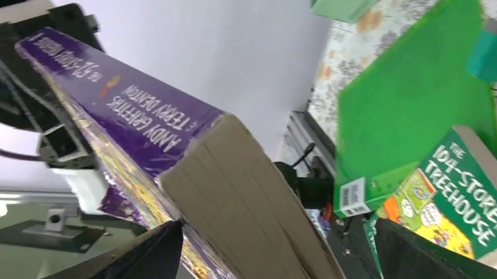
(1) How far in front of the end effector tip, along its axis, is the green folder located at (415,95)?
Solution: The fingertips would draw even with the green folder located at (415,95) after a forward move of 304 millimeters.
(2) The gripper tips — how far from the book located at (192,172)?
Solution: The gap from the gripper tips to the book located at (192,172) is around 61 millimeters.
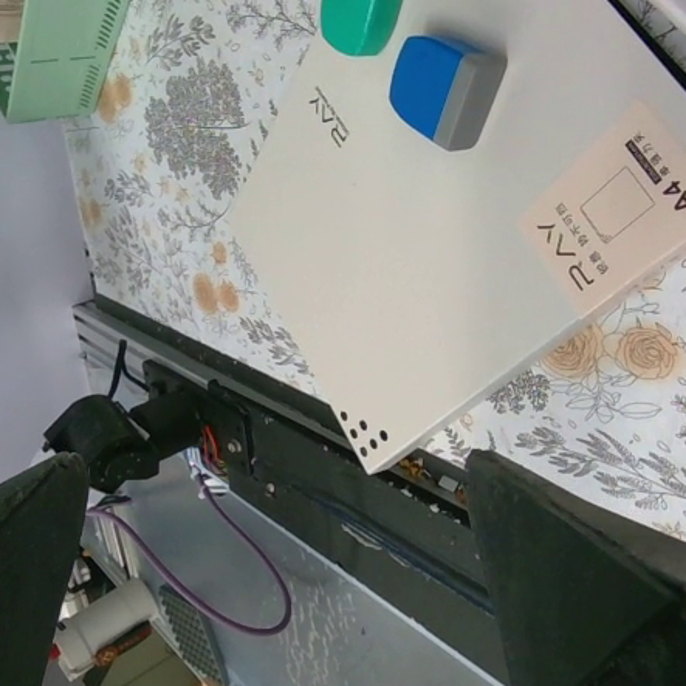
(3) How far in front of the end effector tip, along its axis, is the book located at (439,256)?
Solution: The fingertips would draw even with the book located at (439,256) after a forward move of 215 millimeters.
